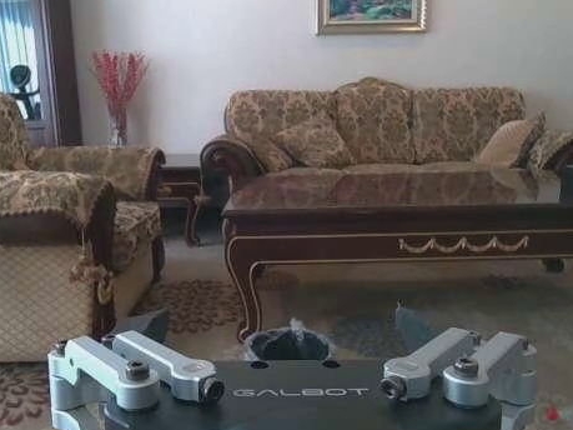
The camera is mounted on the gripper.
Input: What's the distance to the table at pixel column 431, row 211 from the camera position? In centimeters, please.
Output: 169.8
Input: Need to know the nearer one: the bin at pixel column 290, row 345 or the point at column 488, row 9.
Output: bin at pixel column 290, row 345
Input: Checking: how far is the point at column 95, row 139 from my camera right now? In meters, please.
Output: 3.619
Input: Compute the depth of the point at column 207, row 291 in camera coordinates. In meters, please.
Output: 2.296
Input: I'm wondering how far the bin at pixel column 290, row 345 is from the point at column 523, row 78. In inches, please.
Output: 126.3
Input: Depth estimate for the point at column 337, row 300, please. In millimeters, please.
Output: 2201
